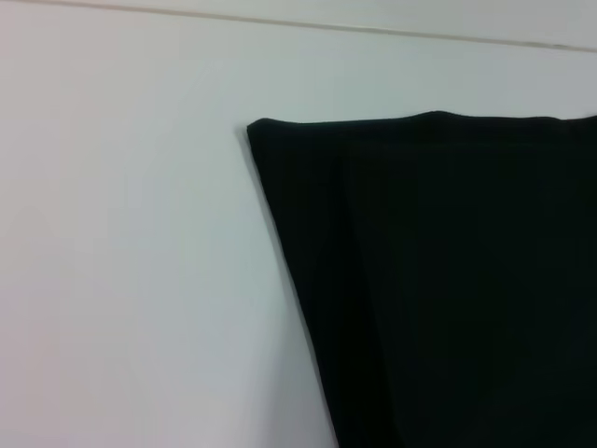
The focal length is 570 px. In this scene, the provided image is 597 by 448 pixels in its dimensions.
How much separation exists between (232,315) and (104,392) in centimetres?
5.5

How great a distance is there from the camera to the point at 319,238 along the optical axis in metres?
0.253

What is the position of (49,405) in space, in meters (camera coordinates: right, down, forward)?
(-0.080, 0.059, 0.189)

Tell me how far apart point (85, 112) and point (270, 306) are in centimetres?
12.2

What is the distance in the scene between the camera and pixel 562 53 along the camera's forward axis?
0.424 metres

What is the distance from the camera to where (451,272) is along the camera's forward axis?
261 mm

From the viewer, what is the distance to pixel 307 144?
27.8 cm

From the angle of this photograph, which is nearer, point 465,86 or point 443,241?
point 443,241

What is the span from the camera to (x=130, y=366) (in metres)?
0.204

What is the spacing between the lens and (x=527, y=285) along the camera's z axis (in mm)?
272

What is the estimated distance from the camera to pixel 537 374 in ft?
0.803

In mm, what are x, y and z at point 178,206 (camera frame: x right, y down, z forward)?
(-49, -9, 246)

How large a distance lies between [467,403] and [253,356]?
0.087 m

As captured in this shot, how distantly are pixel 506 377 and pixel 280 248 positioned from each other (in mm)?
109

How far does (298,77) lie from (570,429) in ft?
0.710

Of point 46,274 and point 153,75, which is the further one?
point 153,75

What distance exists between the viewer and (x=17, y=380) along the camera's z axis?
190 millimetres

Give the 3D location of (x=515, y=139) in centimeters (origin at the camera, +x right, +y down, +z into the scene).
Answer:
(13.3, -5.2, 34.1)

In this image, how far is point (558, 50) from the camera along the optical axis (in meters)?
0.424

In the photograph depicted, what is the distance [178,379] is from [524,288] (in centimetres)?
16.6
